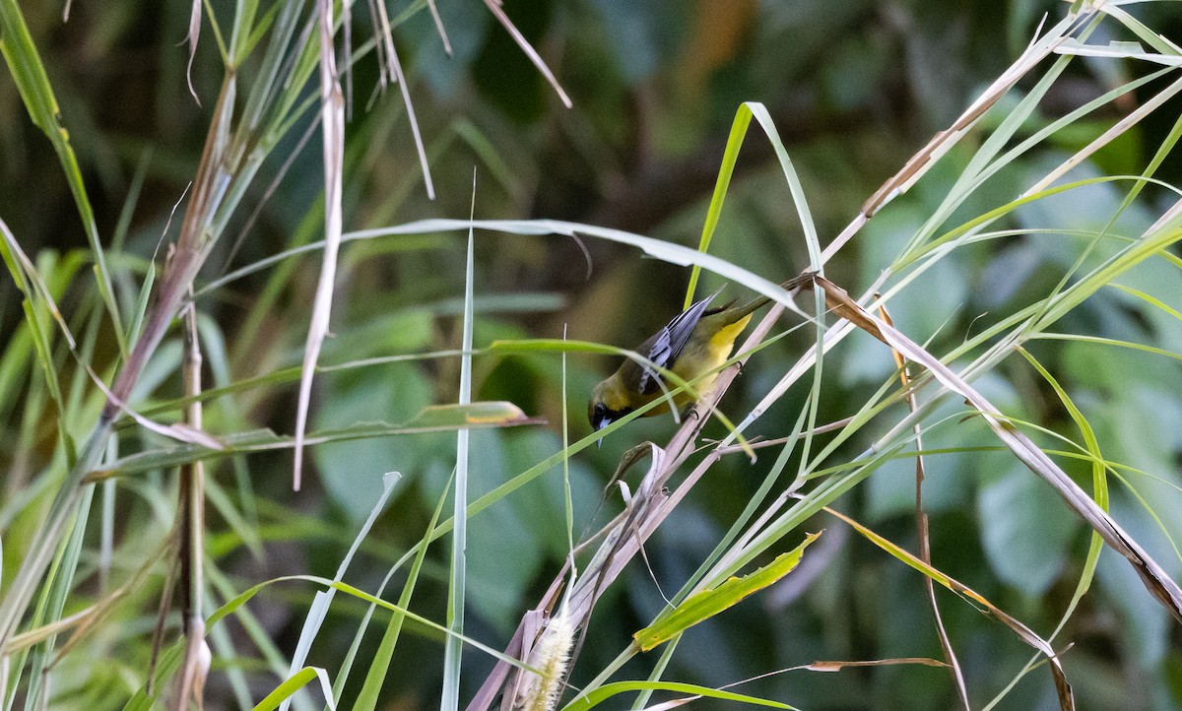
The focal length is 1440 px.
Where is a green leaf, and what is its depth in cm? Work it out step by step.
Pixel: (720, 598)
Opposite edges: (637, 645), (820, 534)
Size in pixels = sqrt((820 - 637)^2 + (645 - 534)^2) = 214 px
Actual size ≈ 12.7 cm
Distance = focal length * actual size / size in pixels = 1440 * 12.7 / 214 = 85.5 cm
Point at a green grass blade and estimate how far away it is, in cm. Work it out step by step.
Pixel: (396, 621)
Opposite edges: (362, 709), (448, 482)
Size in pixels = sqrt((448 - 362)^2 + (709 - 482)^2) = 243 px
Actual size ≈ 14.7 cm
Distance = focal length * actual size / size in pixels = 1440 * 14.7 / 243 = 87.1 cm
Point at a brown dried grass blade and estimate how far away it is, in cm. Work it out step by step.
Pixel: (977, 599)
Opposite edges: (826, 507), (1075, 700)
Size in pixels = sqrt((1075 - 826)^2 + (700 - 507)^2) = 315 px
Actual size ≈ 19.7 cm
Distance = focal length * actual size / size in pixels = 1440 * 19.7 / 315 = 90.1 cm
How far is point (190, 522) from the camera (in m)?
0.77
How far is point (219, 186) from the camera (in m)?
0.81
